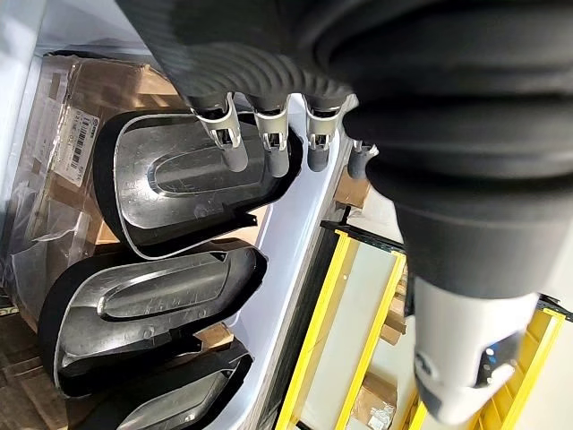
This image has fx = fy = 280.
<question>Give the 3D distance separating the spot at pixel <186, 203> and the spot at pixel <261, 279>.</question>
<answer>21.2 centimeters</answer>
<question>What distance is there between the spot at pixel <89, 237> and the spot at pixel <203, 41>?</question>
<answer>30.3 centimeters</answer>
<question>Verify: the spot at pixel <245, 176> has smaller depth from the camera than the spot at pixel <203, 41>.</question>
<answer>no</answer>
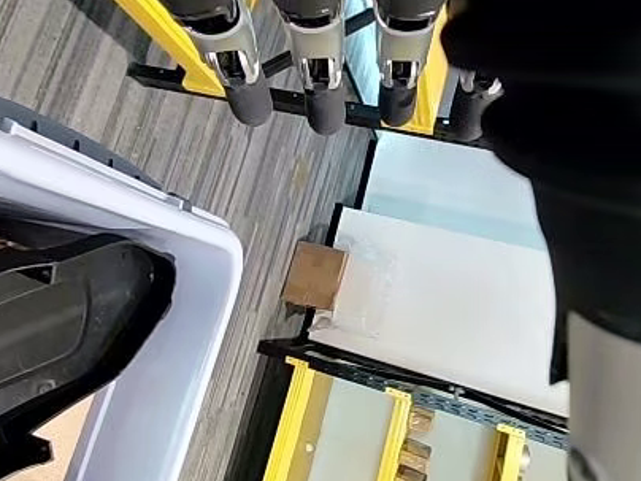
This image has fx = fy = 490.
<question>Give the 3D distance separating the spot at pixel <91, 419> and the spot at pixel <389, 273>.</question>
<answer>123.2 centimeters</answer>
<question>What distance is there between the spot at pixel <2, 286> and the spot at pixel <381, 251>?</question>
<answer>136.3 centimeters</answer>
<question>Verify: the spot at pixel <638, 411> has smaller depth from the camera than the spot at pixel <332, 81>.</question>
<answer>yes</answer>
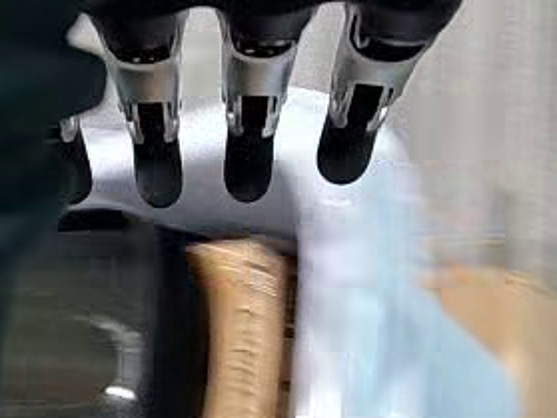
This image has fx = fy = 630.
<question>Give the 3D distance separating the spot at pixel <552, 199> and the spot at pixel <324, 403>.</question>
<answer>52.1 centimeters</answer>
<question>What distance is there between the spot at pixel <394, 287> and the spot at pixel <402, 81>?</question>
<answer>9.2 centimeters</answer>
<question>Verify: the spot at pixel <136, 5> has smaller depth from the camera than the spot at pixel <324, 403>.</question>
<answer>yes</answer>
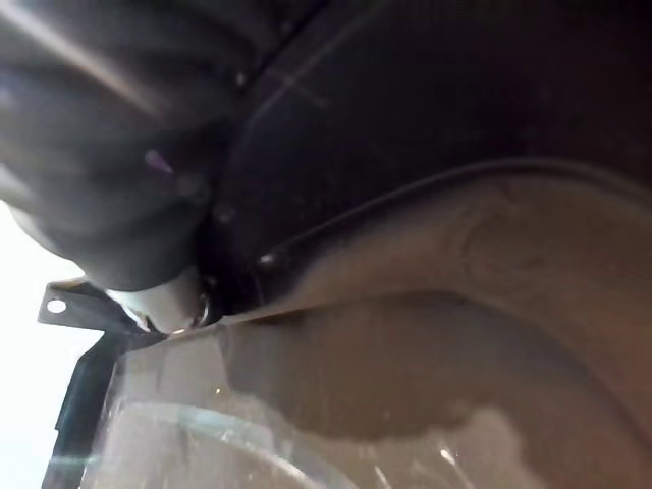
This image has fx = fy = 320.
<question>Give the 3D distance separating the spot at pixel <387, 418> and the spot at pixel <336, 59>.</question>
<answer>7.7 centimeters</answer>
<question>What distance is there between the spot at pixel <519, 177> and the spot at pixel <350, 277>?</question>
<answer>4.2 centimeters</answer>
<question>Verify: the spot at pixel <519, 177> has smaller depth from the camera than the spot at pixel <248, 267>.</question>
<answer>yes</answer>
